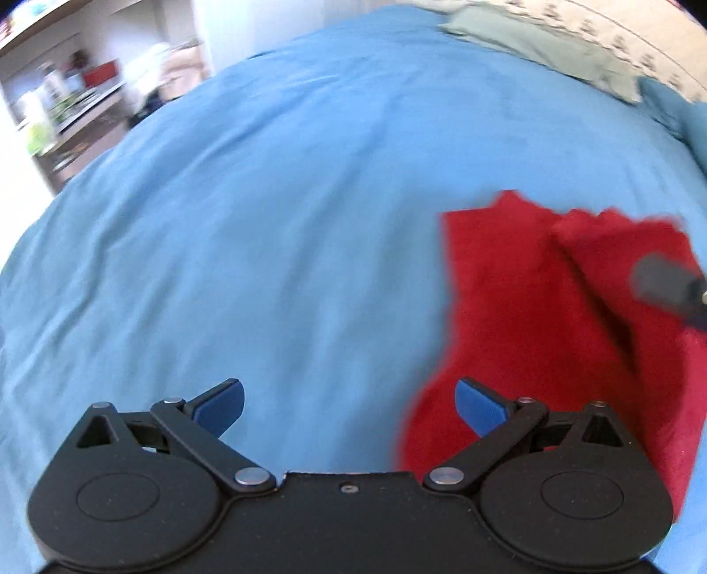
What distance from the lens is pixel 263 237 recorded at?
22.1 centimetres

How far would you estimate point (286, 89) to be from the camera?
13.79 inches

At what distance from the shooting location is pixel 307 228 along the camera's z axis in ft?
0.741

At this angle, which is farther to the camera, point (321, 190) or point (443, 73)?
point (443, 73)

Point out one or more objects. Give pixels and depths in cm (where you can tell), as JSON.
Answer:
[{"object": "pale green cloth", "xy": [530, 39]}, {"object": "blue bedsheet", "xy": [265, 220], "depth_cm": 22.9}, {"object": "red garment", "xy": [530, 317], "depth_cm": 18.8}]

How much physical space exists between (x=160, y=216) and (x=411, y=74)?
16.37 inches

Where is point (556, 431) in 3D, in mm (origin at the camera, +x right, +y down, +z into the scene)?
(62, 38, 80)

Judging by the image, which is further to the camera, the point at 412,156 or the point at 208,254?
the point at 412,156

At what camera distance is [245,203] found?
23.8 cm

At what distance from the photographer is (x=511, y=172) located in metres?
0.280

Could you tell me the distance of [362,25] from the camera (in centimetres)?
60.9

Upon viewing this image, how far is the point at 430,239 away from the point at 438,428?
0.129 metres

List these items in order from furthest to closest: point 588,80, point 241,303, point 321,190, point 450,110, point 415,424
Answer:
point 588,80
point 450,110
point 321,190
point 241,303
point 415,424

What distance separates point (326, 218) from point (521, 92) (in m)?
0.482

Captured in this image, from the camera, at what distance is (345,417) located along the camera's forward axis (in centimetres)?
16.0

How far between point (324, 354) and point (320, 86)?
36.4 centimetres

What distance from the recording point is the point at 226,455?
6.7 centimetres

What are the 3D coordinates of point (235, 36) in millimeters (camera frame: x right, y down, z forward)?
(-266, -624, 542)
